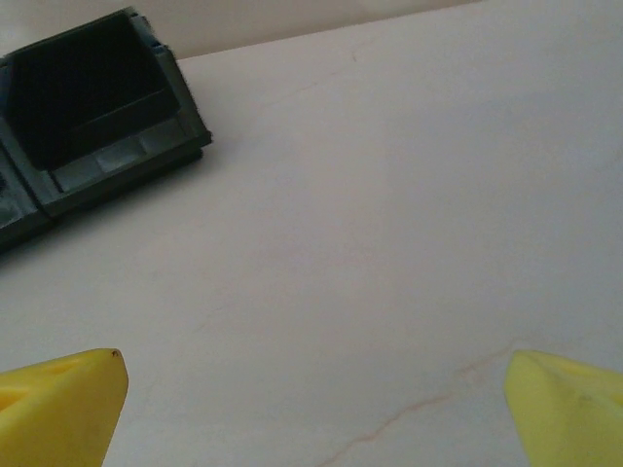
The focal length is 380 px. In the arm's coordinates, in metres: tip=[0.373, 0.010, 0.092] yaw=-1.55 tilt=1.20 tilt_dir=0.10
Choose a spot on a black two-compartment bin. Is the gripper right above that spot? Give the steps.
Black two-compartment bin: pixel (127, 161)
Going straight down, the gripper lands at: (351, 446)
Offset right in the image: about -0.139 m
Offset up in the image: about 0.172 m
Image right, in the arm's axes = (cos(yaw), sin(yaw)) = (cos(-1.55), sin(-1.55)) = (0.021, -1.000)
Image up, in the arm's axes = (-sin(yaw), cos(yaw)) = (1.000, 0.021)
Move = offset right * image right + offset up * image up = -0.139 * (0.021, -1.000) + 0.172 * (1.000, 0.021) = (0.169, 0.143) m
Goal = tip + move = (0.373, 0.010) + (0.169, 0.143) = (0.542, 0.153) m
Length of the move = sqrt(0.169^2 + 0.143^2) = 0.221 m
Lined up (within 0.02 m)? 0.221 >= 0.02, so no
